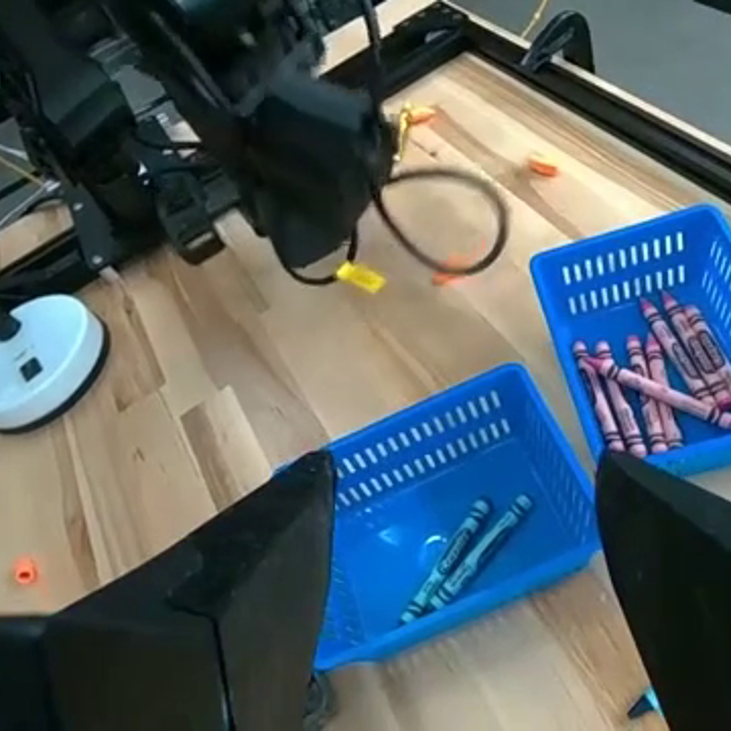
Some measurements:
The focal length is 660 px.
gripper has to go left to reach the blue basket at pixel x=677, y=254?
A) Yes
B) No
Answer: B
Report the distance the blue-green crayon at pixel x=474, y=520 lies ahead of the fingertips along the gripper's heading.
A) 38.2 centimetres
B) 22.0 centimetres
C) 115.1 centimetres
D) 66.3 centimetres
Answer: B
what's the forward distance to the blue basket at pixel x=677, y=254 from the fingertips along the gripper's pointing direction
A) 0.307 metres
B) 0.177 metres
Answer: A
